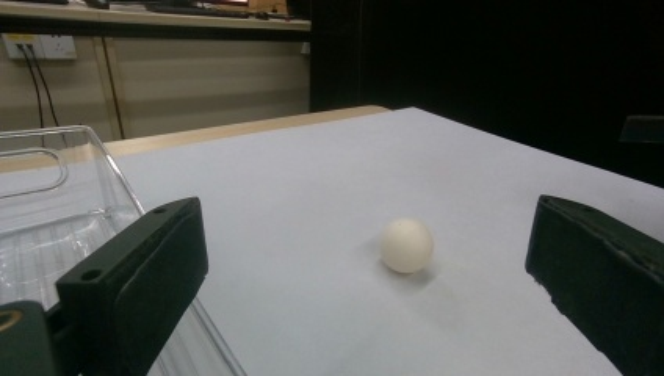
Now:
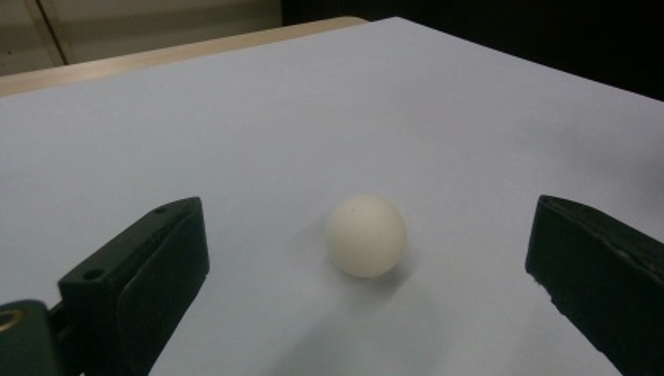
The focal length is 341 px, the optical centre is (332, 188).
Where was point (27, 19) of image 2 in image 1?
[100, 98]
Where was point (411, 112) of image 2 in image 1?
[429, 176]
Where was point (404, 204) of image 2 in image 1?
[428, 235]
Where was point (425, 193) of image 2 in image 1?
[443, 229]
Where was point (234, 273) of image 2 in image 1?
[315, 268]
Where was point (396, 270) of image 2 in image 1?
[427, 272]
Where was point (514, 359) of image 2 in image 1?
[510, 329]
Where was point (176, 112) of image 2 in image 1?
[256, 168]
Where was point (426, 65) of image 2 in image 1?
[439, 143]
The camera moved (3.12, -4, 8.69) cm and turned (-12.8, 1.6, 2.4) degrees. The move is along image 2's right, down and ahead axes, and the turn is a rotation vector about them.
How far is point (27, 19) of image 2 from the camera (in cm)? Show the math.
Match in image 1: (100, 98)
Lens distortion: small
Corrected for the turn = (100, 98) rotated by (12.8, -1.6, -2.4) degrees = (59, 18)
Parallax in x = 59 - 27 = 32 px
Pixels from centre = 59 - 332 = -273 px
Depth = (focal length × move right - pixels from centre × move ahead) / parallax = (341 × 3.12 - (-273) × 8.69) / 32 = (1063.92 - (-2372.37)) / 32 = 3436.29 / 32 = 107.4 cm
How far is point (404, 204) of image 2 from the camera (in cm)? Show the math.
Match in image 1: (428, 235)
Lens distortion: small
Corrected for the turn = (428, 235) rotated by (12.8, -1.6, -2.4) degrees = (418, 155)
Parallax in y = 155 - 204 = -49 px
Pixels from centre = 155 - 188 = -33 px
Depth = (focal length × move down - pixels from centre × move ahead) / parallax = (341 × (-4) - (-33) × 8.69) / (-49) = (-1364 - (-286.77)) / (-49) = -1077.23 / (-49) = 22.0 cm
